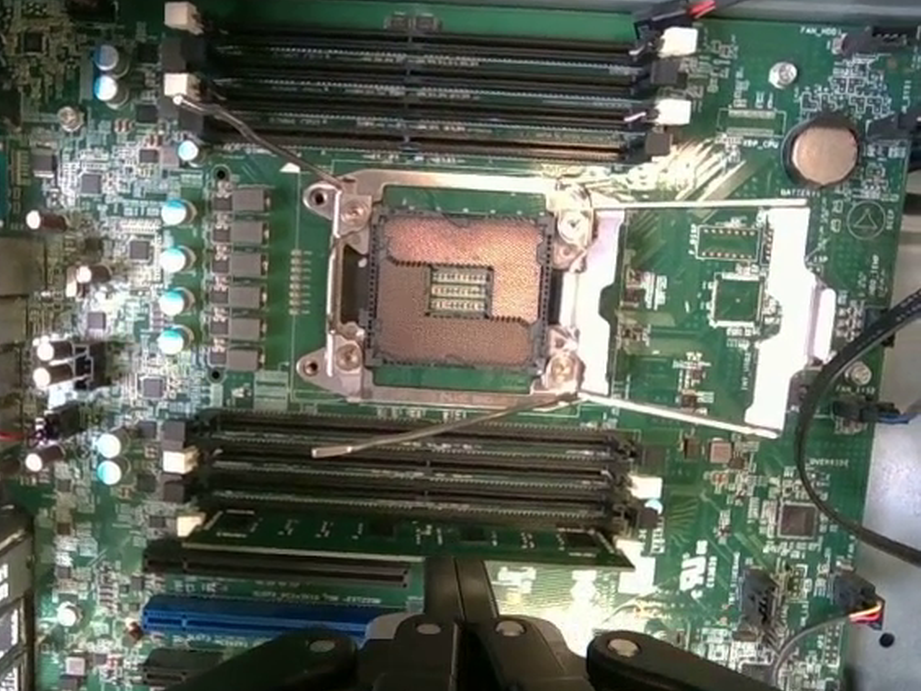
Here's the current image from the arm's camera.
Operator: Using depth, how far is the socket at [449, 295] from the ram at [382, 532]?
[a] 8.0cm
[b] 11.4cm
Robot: [a] 8.0cm
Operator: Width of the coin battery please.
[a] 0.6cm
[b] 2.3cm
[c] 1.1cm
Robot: [b] 2.3cm
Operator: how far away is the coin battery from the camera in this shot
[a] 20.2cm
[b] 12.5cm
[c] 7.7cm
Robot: [a] 20.2cm
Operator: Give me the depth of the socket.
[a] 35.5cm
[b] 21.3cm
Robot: [b] 21.3cm
